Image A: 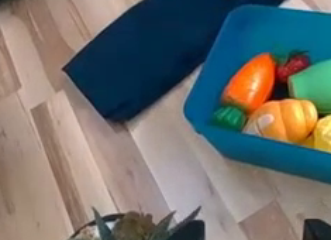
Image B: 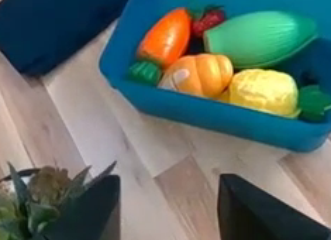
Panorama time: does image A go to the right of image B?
no
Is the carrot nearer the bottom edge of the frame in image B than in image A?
no
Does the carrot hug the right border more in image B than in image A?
no
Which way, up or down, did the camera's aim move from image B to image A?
up
